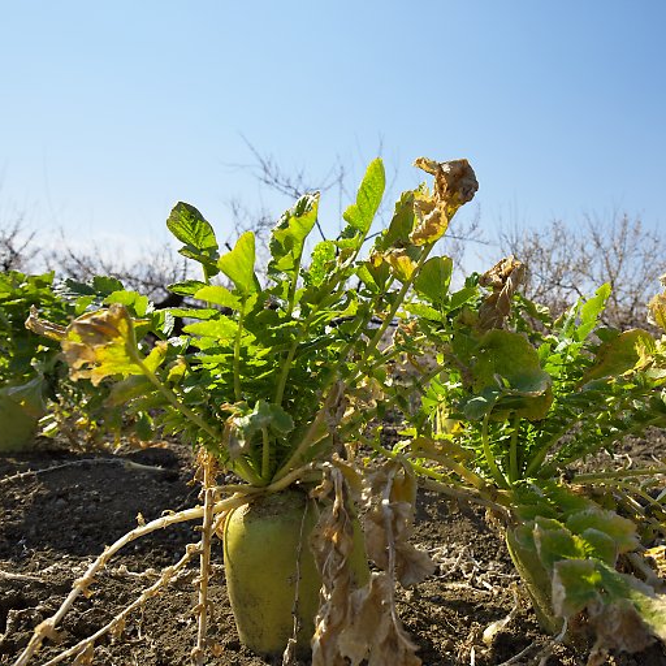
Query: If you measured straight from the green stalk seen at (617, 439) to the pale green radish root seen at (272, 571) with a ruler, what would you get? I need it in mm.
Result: 291
